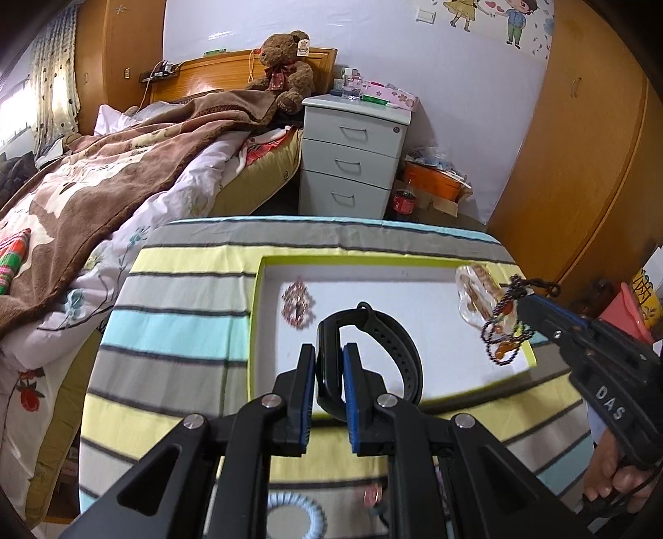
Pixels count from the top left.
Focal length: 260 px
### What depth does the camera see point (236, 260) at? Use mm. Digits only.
280

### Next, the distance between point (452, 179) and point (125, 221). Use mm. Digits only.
1235

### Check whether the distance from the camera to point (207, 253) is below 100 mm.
No

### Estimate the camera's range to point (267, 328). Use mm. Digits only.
224

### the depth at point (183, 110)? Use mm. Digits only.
809

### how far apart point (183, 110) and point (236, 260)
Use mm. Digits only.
1075

